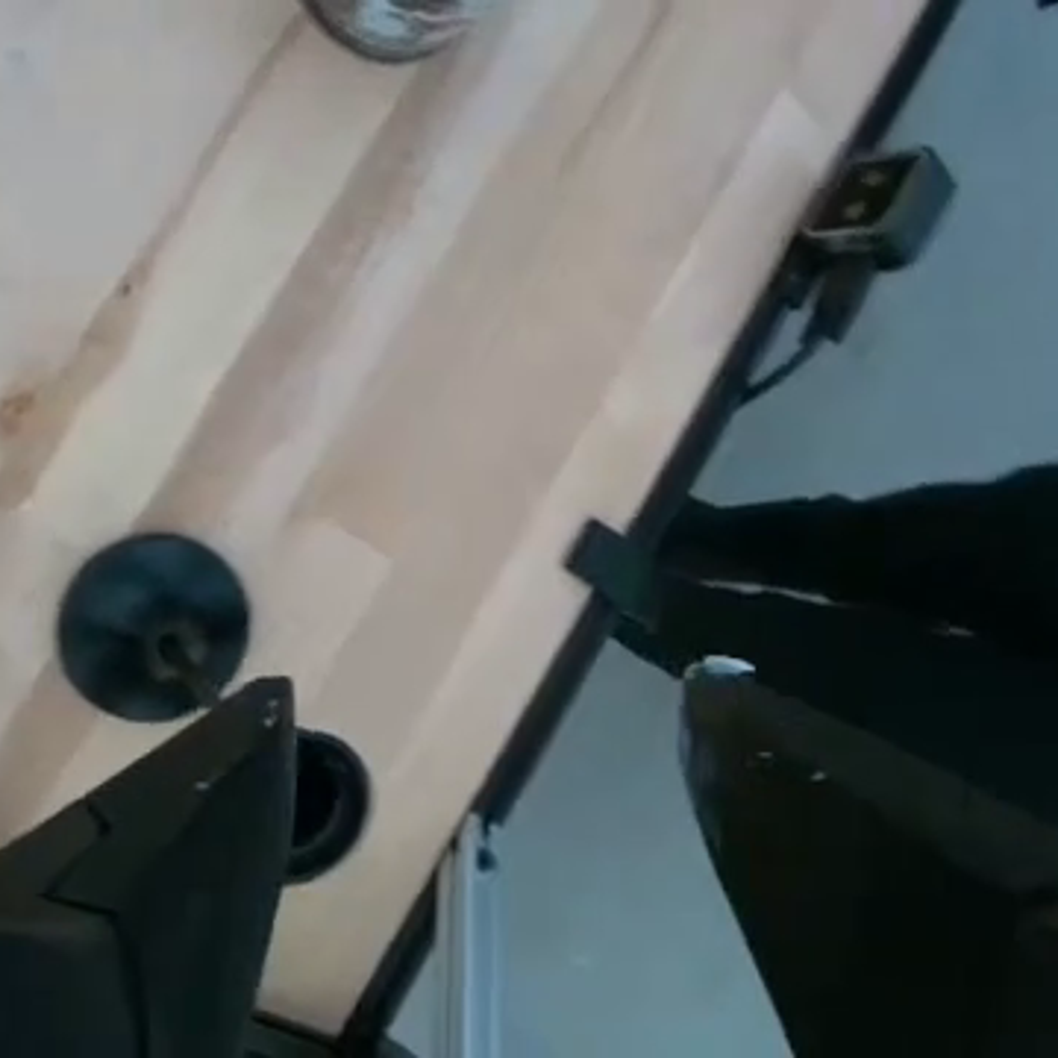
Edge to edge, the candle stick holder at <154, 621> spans 67 millimetres.
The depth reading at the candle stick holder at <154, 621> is 338 millimetres.
